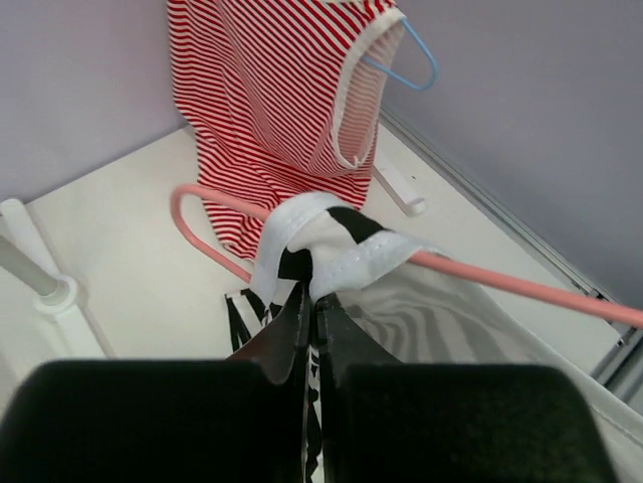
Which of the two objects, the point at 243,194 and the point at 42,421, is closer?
the point at 42,421

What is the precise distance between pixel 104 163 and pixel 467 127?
1.996ft

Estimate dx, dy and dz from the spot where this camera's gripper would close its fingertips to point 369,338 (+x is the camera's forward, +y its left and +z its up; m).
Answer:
(-0.055, -0.013, -0.003)

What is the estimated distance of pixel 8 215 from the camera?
1.848ft

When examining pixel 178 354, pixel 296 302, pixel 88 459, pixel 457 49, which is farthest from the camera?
pixel 457 49

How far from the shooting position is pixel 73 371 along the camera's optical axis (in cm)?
3.4

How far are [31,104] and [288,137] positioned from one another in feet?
1.10

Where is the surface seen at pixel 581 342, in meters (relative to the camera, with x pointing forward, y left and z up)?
(0.540, -0.360, -0.136)

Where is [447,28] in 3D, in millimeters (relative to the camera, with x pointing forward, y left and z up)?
(586, -188, 326)

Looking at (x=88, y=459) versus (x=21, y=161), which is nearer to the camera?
(x=88, y=459)

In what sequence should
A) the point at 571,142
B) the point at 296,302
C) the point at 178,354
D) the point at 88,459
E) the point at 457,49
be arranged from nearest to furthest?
the point at 88,459 → the point at 296,302 → the point at 178,354 → the point at 571,142 → the point at 457,49

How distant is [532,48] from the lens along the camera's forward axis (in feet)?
1.66

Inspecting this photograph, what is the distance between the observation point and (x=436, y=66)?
63.5 cm

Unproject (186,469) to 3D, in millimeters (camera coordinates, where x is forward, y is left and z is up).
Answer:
(29, 10, -17)

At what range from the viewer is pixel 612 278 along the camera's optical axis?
23.63 inches

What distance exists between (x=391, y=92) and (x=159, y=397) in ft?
2.61

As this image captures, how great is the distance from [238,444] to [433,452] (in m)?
0.02

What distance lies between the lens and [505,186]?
66.4 centimetres

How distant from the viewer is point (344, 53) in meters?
0.36

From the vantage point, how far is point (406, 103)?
73.6 cm

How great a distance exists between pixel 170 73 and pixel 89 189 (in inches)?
8.72

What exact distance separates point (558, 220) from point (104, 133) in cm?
72.8

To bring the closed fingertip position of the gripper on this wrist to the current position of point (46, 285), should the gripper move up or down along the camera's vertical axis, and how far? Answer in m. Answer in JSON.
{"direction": "down", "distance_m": 0.030}

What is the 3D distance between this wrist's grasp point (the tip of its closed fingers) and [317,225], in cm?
2.7

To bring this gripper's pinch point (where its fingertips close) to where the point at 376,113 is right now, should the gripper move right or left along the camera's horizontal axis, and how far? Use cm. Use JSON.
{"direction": "right", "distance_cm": 5.7}

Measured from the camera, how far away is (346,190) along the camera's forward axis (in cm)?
59.6
